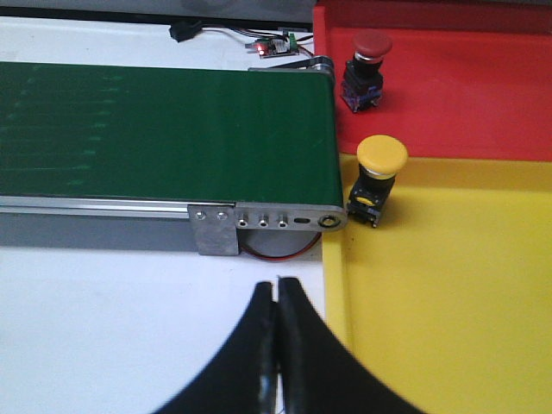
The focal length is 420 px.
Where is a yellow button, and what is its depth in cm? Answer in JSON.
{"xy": [382, 154], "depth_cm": 31.7}
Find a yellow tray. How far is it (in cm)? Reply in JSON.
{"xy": [440, 292], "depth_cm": 33.4}
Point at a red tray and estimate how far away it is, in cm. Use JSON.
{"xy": [467, 69], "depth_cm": 49.6}
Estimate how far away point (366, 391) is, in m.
0.065
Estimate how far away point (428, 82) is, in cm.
48.2
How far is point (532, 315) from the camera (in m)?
0.325
